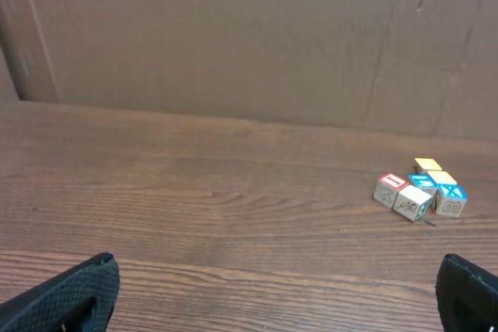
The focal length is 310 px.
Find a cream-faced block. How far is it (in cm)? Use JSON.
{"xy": [426, 164], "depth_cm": 44.6}
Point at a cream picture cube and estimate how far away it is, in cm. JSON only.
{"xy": [413, 200], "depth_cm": 37.1}
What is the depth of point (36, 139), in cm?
49.1
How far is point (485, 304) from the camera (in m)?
0.069
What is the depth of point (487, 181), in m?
0.480
